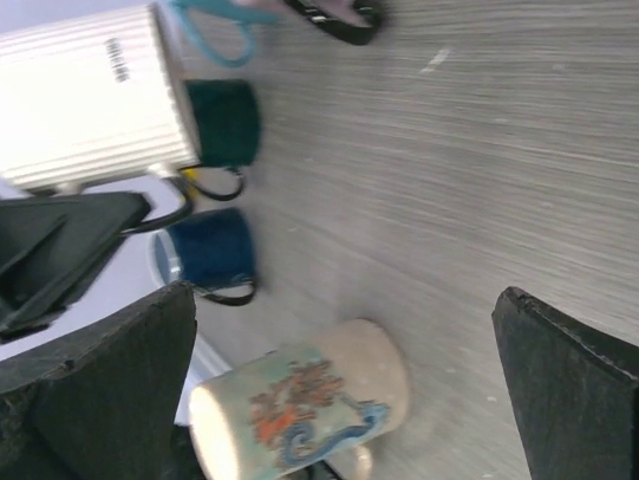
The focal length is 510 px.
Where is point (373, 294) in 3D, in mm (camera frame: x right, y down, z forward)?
(43, 43, 398)

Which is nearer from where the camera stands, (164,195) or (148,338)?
(148,338)

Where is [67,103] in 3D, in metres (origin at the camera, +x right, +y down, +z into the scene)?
(-0.118, -0.064, 0.246)

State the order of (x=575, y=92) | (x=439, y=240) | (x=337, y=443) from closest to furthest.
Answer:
(x=575, y=92) → (x=439, y=240) → (x=337, y=443)

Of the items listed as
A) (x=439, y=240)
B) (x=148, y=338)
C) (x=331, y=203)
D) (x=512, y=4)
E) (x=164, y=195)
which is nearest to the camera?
(x=148, y=338)

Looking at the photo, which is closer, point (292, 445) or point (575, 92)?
point (575, 92)

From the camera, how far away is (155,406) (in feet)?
0.397

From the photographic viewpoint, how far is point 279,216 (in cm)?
49.7

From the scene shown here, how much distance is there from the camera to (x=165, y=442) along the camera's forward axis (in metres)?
0.130

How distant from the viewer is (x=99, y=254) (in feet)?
0.897

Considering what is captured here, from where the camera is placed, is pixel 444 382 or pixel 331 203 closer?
pixel 444 382

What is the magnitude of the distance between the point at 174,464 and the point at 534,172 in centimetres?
43.4

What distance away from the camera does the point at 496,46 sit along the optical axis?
0.894 feet

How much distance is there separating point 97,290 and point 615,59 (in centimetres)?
71.5

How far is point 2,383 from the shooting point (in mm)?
78

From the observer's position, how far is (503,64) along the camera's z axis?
27.1 cm

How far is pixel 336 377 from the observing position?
13.97 inches

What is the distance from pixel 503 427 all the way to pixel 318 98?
0.279 metres

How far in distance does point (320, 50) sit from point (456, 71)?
0.142 m

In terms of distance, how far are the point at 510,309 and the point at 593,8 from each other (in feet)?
0.578

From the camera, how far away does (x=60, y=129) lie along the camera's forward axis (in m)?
0.250

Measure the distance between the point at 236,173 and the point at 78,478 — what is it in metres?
0.439

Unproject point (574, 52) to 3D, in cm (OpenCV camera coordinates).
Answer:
(12.4, -9.1, 23.8)
